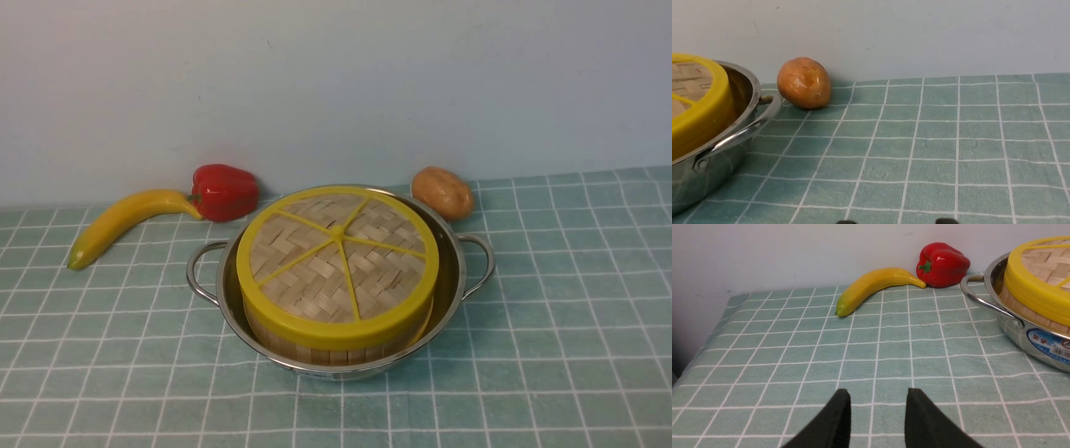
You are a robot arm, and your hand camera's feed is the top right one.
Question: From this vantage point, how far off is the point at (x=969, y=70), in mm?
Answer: 576 millimeters

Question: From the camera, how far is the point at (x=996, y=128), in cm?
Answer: 46 centimeters

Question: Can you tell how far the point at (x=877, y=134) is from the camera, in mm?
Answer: 487 millimeters

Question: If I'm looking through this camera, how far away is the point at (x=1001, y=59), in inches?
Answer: 22 inches

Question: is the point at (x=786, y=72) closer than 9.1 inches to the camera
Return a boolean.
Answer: false

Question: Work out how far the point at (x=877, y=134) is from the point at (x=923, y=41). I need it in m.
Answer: 0.16 meters

